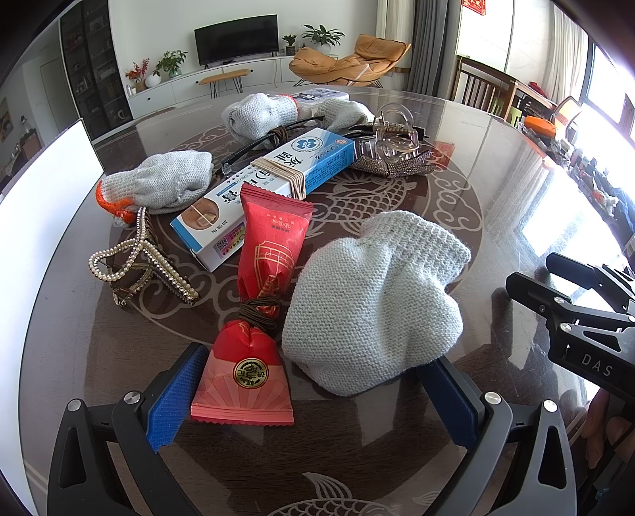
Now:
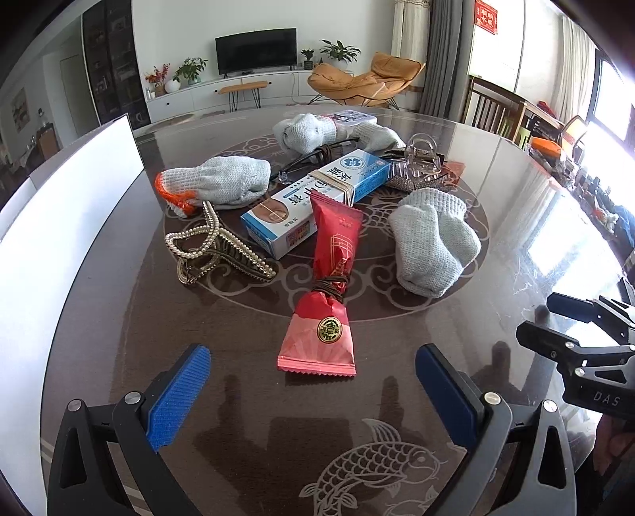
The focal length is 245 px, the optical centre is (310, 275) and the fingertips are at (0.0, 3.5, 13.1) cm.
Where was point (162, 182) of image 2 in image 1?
[102, 190]
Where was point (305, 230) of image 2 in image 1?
[241, 233]
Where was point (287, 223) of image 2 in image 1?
[215, 229]
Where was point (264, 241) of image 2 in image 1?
[191, 252]
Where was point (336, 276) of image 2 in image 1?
[263, 298]
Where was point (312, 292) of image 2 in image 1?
[232, 322]
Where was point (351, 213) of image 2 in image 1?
[294, 209]
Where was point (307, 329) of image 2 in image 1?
[220, 374]
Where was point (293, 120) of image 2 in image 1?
[240, 102]
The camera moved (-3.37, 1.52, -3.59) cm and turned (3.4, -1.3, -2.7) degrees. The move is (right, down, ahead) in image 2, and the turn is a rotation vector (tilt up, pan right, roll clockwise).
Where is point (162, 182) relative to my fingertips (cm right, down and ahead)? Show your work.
Same point in image 1: (102, 190)
Lens distortion: too large to triangulate
Depth ≈ 19.1 cm
Right of the camera ≈ -14.2 cm
Down from the camera ≈ -8.9 cm
From the fingertips = (right, down, depth) - fingertips = (-14.2, -8.9, 19.1) - (0.0, 3.5, 13.1) = (-14.2, -12.4, 6.0) cm
Between the fingers? no
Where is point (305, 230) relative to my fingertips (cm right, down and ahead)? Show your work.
Same point in image 1: (241, 233)
Lens distortion: small
Corrected for the turn = (241, 233) rotated by (-3.4, 1.3, 2.7) degrees = (249, 245)
Parallax in x = 249 - 305 = -56 px
Pixels from centre = 249 - 310 = -61 px
Depth = (focal length · move right - pixels from centre · move ahead) / parallax = (245 · (-3.37) - (-61) · (-3.59)) / (-56) = (-825.65 - 218.99) / (-56) = -1044.64 / (-56) = 18.7 cm
Right of the camera = (x - centre x) · depth / focal length = (305 - 310) · 18.7 / 245 = -0.4 cm
Down from the camera = (y - centre y) · depth / focal length = (230 - 275) · 18.7 / 245 = -3.4 cm
From the fingertips = (right, down, depth) - fingertips = (-0.4, -3.4, 18.7) - (0.0, 3.5, 13.1) = (-0.4, -6.9, 5.6) cm
Between the fingers? no
